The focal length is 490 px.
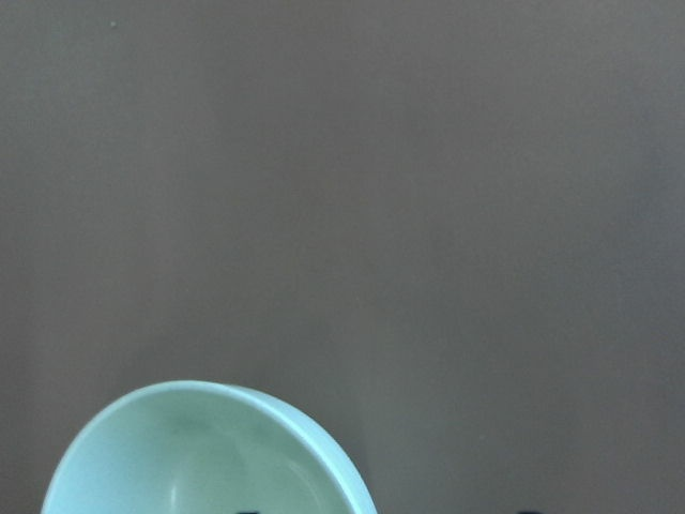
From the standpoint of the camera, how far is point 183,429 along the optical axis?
0.21m

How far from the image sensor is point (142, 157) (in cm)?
26.1

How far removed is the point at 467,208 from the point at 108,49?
0.22 metres

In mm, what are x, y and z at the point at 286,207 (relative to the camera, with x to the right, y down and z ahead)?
(-27, -23, 231)

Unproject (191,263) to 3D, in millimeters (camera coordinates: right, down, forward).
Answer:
(-76, 4, 245)

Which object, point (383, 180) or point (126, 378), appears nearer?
point (383, 180)

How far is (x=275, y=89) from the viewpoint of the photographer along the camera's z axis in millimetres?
240

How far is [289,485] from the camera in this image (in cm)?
21.1

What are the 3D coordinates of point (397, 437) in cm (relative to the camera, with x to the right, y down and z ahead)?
(2.2, 7.5, 20.4)

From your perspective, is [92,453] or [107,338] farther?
[107,338]

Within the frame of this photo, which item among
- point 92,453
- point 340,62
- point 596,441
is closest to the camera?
point 596,441

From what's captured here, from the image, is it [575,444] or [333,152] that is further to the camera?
[333,152]

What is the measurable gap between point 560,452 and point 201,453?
0.488ft

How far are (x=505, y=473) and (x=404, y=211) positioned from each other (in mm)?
111

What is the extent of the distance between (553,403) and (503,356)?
0.081ft

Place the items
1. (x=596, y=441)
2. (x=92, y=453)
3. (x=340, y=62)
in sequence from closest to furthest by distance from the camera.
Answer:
1. (x=596, y=441)
2. (x=92, y=453)
3. (x=340, y=62)

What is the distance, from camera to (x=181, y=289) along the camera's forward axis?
245 mm

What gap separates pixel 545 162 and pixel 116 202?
213mm

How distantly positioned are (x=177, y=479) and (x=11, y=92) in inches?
9.79

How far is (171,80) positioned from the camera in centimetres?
26.0

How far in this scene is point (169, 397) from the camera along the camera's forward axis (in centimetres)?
20.1

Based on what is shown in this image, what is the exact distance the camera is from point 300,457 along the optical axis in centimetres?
20.6

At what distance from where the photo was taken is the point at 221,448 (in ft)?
0.72
